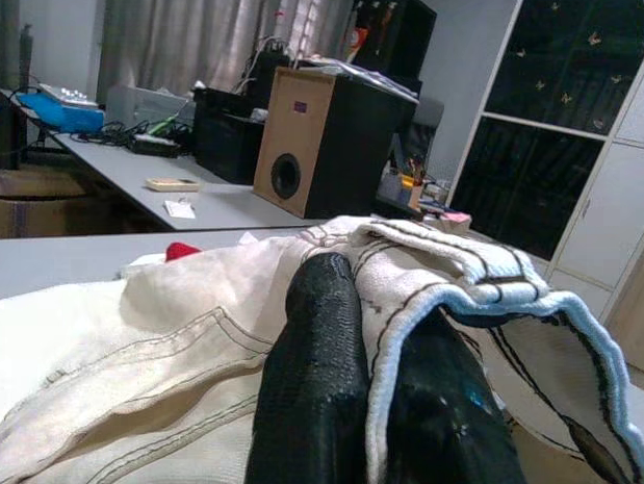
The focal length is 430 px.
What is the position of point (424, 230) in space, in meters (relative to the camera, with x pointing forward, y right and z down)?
(0.082, 0.020, -0.002)

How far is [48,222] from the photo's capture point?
1075mm

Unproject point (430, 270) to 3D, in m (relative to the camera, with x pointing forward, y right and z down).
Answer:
(0.071, 0.018, 0.005)

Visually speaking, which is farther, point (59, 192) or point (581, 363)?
point (59, 192)

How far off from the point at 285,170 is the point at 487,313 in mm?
964

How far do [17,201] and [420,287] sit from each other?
1.222 meters

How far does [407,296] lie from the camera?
0.065m

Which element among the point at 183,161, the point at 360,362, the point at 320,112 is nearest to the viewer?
the point at 360,362

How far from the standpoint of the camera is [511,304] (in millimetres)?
66

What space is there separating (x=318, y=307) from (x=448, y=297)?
2.0 centimetres

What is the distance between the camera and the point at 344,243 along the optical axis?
98mm

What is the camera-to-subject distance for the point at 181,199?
886 mm

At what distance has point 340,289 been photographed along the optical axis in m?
0.072

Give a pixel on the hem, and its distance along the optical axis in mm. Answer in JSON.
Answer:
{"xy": [445, 288], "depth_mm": 64}

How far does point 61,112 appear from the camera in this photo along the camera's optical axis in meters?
1.089

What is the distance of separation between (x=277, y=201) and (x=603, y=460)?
981mm

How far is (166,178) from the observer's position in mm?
936

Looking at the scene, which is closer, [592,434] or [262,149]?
[592,434]
